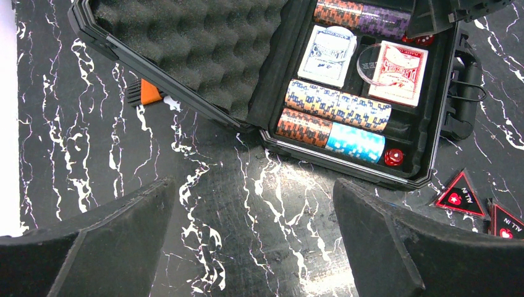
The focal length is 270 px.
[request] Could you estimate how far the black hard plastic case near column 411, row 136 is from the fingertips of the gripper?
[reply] 29.6 cm.
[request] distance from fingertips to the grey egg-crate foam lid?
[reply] 21.0 cm.
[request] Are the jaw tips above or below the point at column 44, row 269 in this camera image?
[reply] Above.
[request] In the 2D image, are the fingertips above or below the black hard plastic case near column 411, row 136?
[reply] Below.
